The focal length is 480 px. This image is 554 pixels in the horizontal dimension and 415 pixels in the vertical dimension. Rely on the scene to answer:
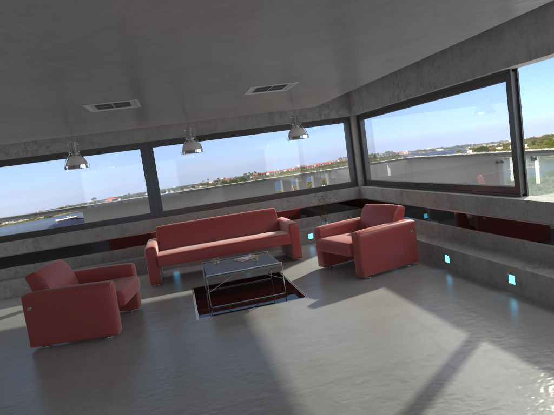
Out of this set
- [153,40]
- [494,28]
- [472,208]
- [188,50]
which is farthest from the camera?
[472,208]

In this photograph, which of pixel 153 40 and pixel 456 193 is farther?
pixel 456 193

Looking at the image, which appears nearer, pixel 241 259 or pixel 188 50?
pixel 188 50

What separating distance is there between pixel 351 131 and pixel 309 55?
6250 mm

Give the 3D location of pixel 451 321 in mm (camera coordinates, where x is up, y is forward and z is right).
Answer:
(-1122, 4726, 1719)

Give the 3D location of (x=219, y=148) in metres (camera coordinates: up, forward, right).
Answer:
(1.19, 9.65, -1.16)

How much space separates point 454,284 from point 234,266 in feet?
9.39

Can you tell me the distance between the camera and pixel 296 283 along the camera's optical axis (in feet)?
22.6

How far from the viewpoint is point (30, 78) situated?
3480mm

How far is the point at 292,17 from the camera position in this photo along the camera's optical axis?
2.86 m

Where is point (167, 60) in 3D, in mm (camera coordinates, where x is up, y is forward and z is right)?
(1079, 3524, -801)

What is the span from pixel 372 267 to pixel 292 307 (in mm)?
1400

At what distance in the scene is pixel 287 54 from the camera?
390cm

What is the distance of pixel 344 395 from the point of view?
3.59 metres

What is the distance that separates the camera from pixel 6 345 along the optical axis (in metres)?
5.91

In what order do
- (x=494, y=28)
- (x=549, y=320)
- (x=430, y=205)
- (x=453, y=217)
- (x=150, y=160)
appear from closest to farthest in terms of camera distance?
(x=549, y=320) → (x=494, y=28) → (x=453, y=217) → (x=430, y=205) → (x=150, y=160)

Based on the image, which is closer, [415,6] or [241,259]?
[415,6]

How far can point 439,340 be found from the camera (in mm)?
4320

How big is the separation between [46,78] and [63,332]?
127 inches

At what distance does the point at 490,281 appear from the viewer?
5.65 m

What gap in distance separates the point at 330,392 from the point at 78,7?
3.06 m

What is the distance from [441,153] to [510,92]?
1.80 meters

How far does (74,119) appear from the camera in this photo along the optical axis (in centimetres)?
596
